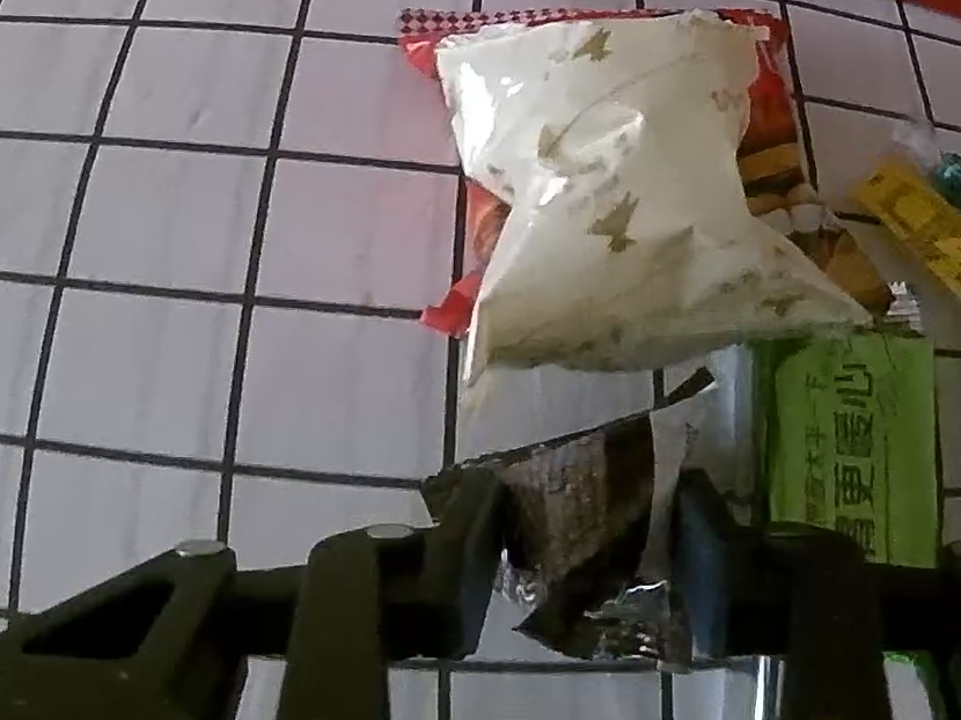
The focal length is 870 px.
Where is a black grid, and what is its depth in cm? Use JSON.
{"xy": [133, 162], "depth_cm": 18.8}
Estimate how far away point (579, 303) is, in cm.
12.7
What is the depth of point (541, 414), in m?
0.188
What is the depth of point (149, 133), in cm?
19.2
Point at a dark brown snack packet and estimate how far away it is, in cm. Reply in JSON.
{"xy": [596, 544], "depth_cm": 13.1}
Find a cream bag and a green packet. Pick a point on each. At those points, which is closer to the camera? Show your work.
Cream bag: pixel (620, 197), depth: about 12.4 cm
Green packet: pixel (851, 440), depth: about 18.0 cm
Compare the depths: 12.4 < 18.0
Closer: cream bag
